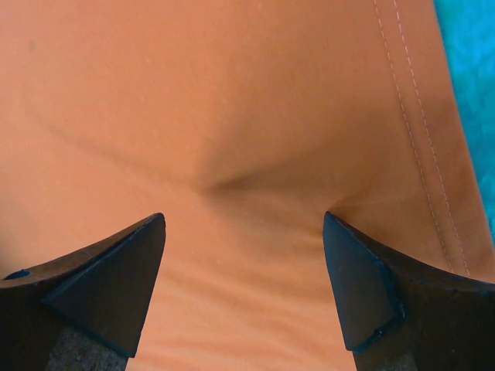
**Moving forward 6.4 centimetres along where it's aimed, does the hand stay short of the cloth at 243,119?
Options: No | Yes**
No

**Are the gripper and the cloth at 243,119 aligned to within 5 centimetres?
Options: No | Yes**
Yes

